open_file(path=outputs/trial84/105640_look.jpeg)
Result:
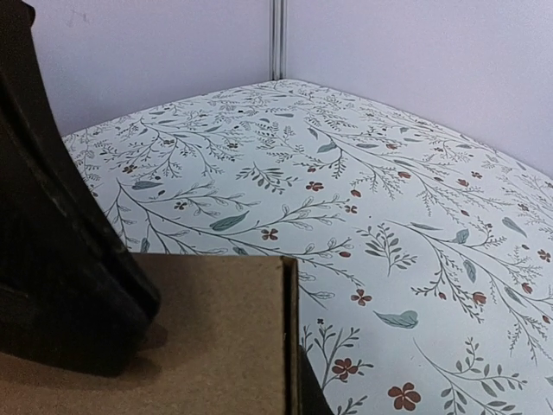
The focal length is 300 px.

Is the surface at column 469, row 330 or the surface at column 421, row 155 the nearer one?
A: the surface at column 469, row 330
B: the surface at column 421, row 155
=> A
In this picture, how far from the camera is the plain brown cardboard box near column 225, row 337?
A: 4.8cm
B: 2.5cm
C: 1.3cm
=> A
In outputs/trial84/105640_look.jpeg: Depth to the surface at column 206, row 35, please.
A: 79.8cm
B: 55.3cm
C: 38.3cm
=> B
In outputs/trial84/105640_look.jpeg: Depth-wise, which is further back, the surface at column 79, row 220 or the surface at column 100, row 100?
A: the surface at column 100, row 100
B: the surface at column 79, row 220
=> A
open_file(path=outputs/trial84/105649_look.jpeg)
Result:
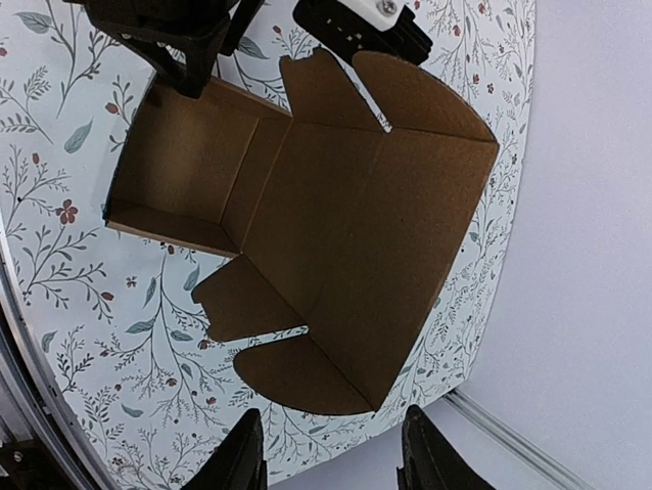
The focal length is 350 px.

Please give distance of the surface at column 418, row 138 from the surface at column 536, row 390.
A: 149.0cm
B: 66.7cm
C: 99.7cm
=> B
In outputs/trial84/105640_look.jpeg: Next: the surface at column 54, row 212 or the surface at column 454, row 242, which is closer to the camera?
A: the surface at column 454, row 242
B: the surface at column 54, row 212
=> B
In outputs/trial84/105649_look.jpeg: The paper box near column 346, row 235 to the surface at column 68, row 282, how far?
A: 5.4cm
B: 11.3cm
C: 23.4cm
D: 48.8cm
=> C
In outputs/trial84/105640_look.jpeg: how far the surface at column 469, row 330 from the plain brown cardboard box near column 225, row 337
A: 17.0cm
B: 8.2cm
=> A
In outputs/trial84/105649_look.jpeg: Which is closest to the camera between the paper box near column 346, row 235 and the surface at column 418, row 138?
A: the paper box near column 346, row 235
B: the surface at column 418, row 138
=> B
